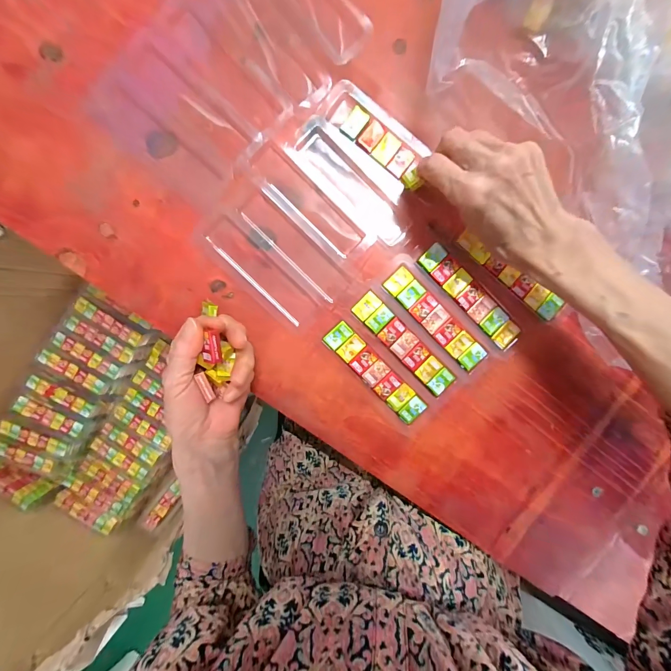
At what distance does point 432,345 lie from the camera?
11.81 inches

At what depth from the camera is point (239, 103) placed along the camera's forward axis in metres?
0.281

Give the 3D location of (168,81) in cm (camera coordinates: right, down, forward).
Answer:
(-15.0, -22.9, 28.3)

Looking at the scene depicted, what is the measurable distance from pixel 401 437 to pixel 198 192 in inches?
11.99

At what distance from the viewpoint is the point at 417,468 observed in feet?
1.044

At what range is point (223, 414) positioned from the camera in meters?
0.263

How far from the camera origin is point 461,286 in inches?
11.67

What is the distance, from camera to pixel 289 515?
401 millimetres

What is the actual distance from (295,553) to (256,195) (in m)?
0.387

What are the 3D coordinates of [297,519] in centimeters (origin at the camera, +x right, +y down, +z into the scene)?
(-4.7, 22.9, 39.0)

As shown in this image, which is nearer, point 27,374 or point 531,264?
point 531,264

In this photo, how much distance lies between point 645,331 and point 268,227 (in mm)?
300

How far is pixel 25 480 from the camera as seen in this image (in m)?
0.593

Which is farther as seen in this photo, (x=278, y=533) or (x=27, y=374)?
(x=27, y=374)

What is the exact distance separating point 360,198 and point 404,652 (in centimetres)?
35.5

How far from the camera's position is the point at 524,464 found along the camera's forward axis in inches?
12.63

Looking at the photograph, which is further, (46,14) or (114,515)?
(114,515)

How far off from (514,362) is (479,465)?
0.111m

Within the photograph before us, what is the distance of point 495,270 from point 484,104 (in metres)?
0.141

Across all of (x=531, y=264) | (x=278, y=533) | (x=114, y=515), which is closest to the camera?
(x=531, y=264)

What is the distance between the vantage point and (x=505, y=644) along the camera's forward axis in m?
0.242

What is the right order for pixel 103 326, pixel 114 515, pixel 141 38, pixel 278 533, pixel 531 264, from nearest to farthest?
pixel 531 264, pixel 141 38, pixel 278 533, pixel 103 326, pixel 114 515

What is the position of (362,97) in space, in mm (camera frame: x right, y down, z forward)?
(24, -214, 282)
